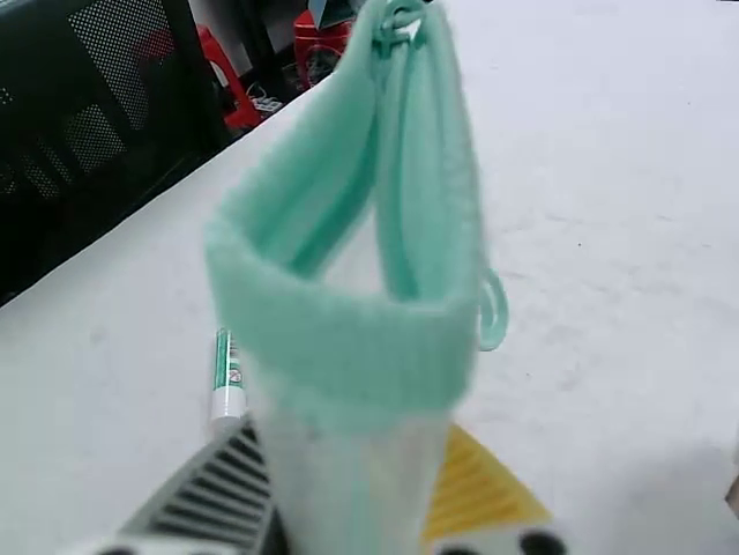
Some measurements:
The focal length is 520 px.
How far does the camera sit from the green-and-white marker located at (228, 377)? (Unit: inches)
12.6 inches from the camera.
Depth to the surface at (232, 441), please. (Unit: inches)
Depth: 5.1 inches.
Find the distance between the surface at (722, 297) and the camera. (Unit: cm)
29.9 centimeters, roughly.
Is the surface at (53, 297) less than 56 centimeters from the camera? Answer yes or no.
Yes.
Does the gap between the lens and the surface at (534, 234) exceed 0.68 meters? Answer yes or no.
No.
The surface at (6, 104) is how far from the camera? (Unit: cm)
Maybe 46.9 centimeters.
